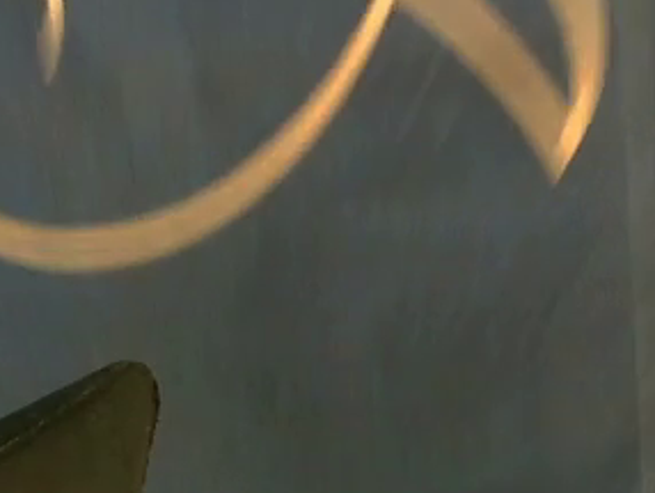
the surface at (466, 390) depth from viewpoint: 10.0 inches
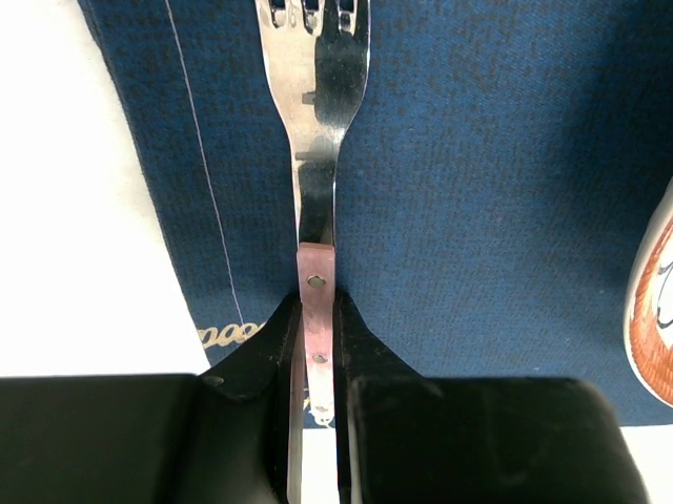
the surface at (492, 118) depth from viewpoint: 4.0 inches
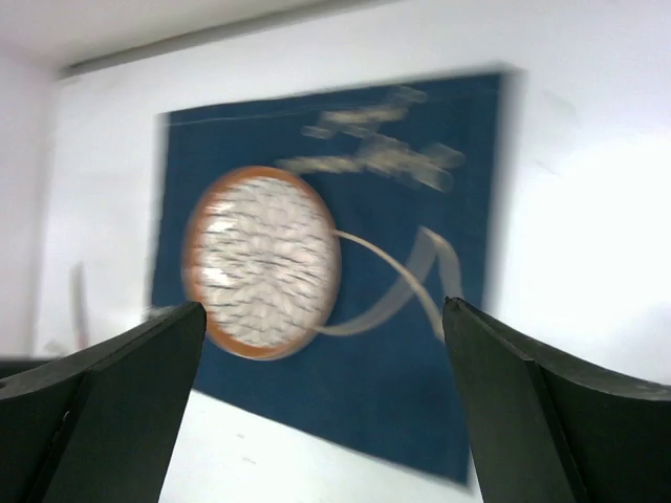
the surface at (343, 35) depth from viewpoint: 16.7 inches
